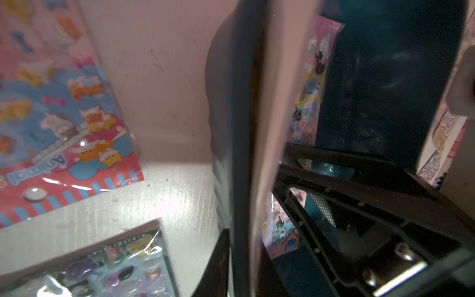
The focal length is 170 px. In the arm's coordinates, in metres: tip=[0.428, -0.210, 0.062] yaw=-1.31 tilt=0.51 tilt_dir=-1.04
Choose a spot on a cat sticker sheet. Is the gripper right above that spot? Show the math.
Cat sticker sheet: pixel (68, 157)
Spot straight below the gripper: (211, 196)
Gap right in the image ≈ -0.074 m
Gap up in the image ≈ 0.047 m
Image right, in the arm's axes = (cos(yaw), sin(yaw)) = (cos(-1.31), sin(-1.31)) = (0.258, -0.966)
Image up, in the arm's axes = (-sin(yaw), cos(yaw)) = (0.966, 0.258)
Move = gap right × image right + gap up × image up = -0.074 × (0.258, -0.966) + 0.047 × (0.966, 0.258) = (0.026, 0.084) m
New position = tip + move = (0.428, -0.210) + (0.026, 0.084) = (0.454, -0.126) m
Distance to move = √(0.026² + 0.084²) = 0.088 m
Lined up (within 0.02 m)? 0.088 ≥ 0.02, so no
